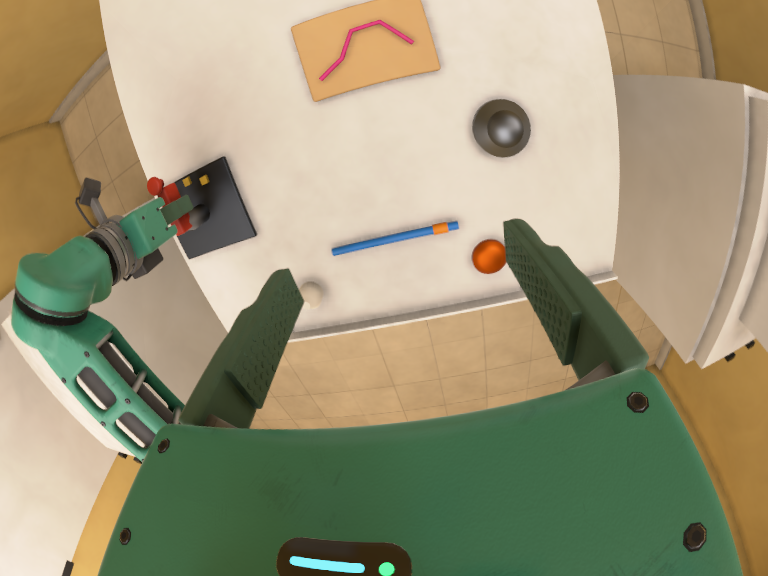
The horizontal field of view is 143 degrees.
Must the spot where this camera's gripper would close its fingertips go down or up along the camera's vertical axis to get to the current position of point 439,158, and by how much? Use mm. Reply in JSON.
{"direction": "up", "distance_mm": 153}

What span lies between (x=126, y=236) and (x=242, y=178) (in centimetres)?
19.1

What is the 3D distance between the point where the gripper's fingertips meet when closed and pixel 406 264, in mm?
306

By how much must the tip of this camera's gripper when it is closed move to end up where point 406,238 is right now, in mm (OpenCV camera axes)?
(25, -56, 269)

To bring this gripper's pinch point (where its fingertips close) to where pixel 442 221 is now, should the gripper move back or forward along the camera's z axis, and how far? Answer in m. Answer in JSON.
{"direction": "forward", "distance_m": 0.265}

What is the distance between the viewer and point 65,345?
15.0 centimetres

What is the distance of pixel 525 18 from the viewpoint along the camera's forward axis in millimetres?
248

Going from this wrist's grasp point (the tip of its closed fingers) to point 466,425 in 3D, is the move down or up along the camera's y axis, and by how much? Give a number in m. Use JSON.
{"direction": "down", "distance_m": 0.033}

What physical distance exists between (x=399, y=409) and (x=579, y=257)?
1893 millimetres

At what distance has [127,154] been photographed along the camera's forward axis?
1128mm

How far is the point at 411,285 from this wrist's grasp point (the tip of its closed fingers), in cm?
32.5

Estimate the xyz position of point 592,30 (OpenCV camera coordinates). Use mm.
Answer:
(277, -342, 237)

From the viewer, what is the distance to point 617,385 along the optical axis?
1.54 inches

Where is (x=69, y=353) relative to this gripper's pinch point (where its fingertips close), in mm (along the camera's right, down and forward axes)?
(-262, 65, 7)

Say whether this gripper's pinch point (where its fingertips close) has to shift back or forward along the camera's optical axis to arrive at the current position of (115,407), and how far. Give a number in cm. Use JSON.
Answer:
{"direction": "forward", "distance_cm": 3.1}

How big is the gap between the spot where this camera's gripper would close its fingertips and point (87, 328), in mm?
271

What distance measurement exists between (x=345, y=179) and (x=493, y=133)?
7.80 inches

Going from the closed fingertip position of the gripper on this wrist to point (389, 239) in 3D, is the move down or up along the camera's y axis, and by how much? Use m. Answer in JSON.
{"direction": "up", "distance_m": 0.055}

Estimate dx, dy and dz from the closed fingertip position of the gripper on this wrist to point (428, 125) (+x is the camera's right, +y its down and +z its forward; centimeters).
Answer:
(4.9, -18.9, 19.5)

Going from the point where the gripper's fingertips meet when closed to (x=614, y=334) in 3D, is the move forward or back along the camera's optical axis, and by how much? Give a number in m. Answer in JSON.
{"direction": "back", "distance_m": 0.085}
